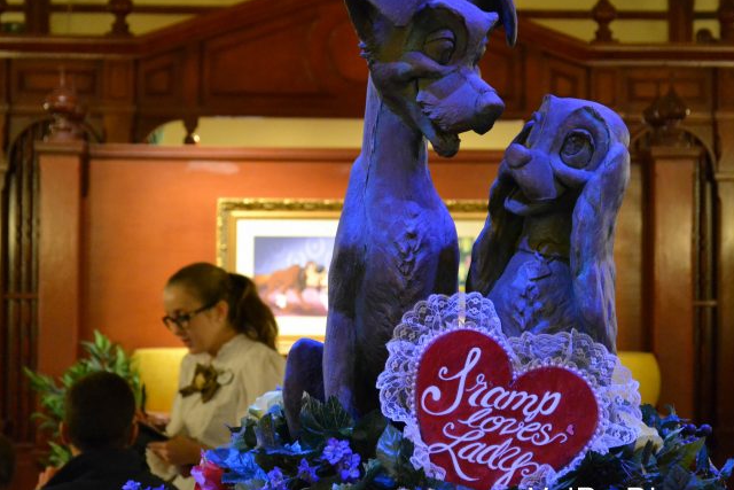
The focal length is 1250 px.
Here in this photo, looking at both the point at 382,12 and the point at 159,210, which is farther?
the point at 159,210

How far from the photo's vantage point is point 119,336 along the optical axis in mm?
5510

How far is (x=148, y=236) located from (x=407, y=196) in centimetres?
429

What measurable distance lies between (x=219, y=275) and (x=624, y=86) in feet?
11.6

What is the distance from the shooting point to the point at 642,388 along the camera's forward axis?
5.12 metres

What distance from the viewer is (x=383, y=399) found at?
50.5 inches

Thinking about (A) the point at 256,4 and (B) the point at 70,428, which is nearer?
(B) the point at 70,428

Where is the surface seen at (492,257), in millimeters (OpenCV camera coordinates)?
(146, 15, 1453)

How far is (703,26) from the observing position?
718 centimetres

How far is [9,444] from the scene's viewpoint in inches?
139

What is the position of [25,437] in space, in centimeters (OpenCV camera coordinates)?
(-157, 89, 574)

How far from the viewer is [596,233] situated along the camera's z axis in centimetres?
134

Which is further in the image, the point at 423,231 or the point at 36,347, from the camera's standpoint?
the point at 36,347

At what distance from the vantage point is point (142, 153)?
18.2ft

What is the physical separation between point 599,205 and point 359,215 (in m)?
0.27

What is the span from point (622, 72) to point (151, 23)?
267 cm

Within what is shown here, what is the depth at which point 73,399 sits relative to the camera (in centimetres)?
252

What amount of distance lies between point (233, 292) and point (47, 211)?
2356 millimetres

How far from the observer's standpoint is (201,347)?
3214mm

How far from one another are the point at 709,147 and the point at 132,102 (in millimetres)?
2888

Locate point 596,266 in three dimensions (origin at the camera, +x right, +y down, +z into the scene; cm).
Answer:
(25, 2, 135)

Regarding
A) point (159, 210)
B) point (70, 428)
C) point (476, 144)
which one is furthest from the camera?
point (476, 144)

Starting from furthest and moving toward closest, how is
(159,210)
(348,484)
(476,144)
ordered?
1. (476,144)
2. (159,210)
3. (348,484)
